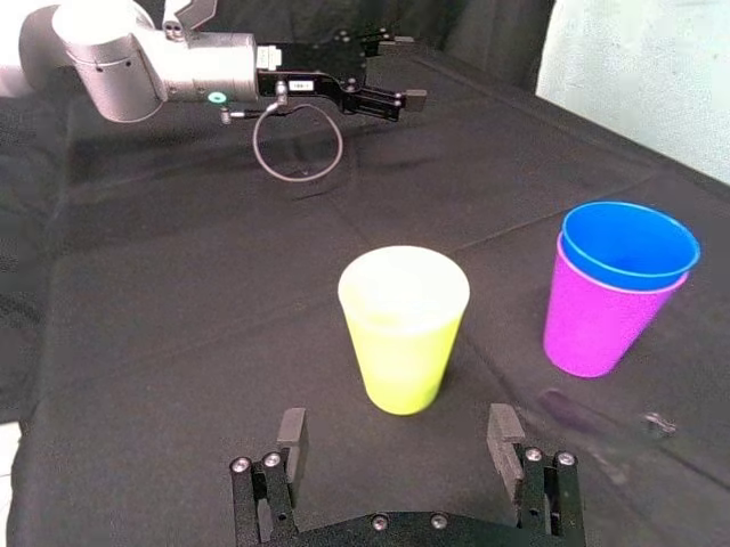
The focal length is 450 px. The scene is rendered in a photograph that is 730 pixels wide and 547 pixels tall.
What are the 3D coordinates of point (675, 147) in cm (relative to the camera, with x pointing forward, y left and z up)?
(73.2, -50.4, 22.0)

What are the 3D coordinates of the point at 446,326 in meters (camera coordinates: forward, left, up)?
(0.204, -0.035, -0.021)

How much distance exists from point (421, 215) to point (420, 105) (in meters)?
0.098

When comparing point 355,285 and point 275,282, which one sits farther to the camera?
point 275,282

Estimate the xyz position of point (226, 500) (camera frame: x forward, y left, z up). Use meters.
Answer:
(0.226, 0.072, -0.112)

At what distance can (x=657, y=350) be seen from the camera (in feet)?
0.947

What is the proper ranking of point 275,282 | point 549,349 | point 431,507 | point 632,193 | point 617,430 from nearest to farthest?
point 431,507
point 617,430
point 549,349
point 275,282
point 632,193

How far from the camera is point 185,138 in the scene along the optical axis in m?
0.549

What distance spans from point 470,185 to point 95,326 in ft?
1.144

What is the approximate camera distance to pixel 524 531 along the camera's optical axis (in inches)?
4.82

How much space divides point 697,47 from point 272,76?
656mm

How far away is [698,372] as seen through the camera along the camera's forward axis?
10.82 inches

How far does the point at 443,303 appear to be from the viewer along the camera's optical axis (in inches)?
9.22

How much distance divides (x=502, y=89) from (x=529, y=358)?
48.6 cm

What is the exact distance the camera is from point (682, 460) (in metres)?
0.234

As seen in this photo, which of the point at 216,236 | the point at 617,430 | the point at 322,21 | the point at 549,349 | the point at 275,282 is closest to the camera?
the point at 617,430

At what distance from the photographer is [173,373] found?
0.942 feet

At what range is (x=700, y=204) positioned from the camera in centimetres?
41.0

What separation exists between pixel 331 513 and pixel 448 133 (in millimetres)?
444

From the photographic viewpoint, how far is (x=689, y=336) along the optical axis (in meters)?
0.296

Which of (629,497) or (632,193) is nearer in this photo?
(629,497)

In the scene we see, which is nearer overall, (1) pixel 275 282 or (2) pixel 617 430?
(2) pixel 617 430

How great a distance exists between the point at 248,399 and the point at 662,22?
828 mm
